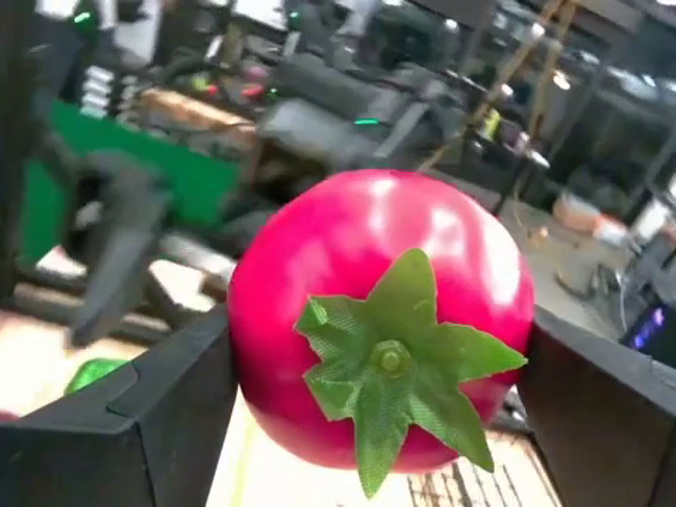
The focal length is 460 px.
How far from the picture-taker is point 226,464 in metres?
0.462

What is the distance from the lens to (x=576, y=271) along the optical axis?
13.797 feet

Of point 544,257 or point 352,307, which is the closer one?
point 352,307

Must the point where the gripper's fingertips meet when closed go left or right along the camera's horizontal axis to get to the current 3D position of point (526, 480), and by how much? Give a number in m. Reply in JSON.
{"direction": "right", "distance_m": 0.233}

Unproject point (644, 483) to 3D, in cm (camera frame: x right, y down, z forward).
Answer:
(4.4, 3.3, 6.5)

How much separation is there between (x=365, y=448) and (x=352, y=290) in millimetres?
29

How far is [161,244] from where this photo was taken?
0.706 ft

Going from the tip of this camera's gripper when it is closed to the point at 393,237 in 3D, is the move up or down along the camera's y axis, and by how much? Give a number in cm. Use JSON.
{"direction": "up", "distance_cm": 2.1}

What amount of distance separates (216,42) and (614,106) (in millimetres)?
3590

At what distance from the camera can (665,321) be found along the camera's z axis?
2929 millimetres

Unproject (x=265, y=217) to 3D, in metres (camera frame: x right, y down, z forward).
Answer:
(-0.036, -0.018, 0.230)

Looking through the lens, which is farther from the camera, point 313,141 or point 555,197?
point 555,197

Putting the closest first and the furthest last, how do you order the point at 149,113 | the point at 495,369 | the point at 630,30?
the point at 495,369 < the point at 149,113 < the point at 630,30

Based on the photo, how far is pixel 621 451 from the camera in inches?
2.72

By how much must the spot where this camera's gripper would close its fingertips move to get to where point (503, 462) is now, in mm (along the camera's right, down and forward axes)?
(208, 260, 498)

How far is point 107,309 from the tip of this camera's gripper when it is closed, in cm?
11.1

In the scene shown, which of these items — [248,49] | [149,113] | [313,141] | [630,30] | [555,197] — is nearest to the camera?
[313,141]

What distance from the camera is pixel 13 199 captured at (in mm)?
460

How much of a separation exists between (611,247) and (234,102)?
14.815 ft

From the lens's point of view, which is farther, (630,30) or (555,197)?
(555,197)

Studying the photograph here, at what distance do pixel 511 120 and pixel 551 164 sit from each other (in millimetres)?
627

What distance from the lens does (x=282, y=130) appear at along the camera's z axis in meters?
0.209

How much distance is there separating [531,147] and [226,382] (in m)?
4.902

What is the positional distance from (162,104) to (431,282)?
1.508m

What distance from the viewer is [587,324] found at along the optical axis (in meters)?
3.347

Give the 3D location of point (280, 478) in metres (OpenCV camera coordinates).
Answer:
(-0.058, 0.230, 0.472)

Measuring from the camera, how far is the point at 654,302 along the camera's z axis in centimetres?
304.6
